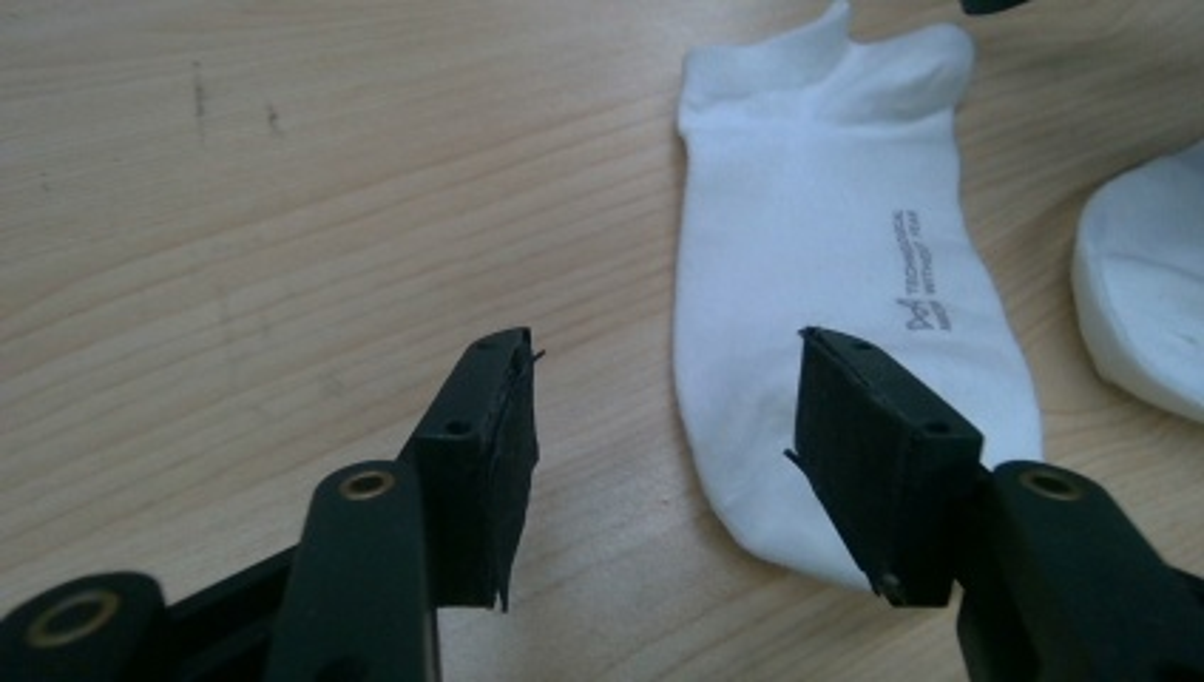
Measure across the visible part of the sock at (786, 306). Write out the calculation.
True span: about 8.3 cm
Edges: (676, 327), (983, 269)
Span in the image = sqrt((983 - 676)^2 + (327 - 269)^2) = 312 px
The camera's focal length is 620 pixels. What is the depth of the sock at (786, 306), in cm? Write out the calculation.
Distance = focal length * true span / span in the image = 620 * 8.3 / 312 = 16.5 cm
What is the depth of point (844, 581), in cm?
11.6
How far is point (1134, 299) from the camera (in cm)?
15.0
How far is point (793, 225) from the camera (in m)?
0.167
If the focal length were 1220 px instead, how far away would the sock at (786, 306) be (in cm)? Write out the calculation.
Distance = focal length * true span / span in the image = 1220 * 8.3 / 312 = 32.5 cm
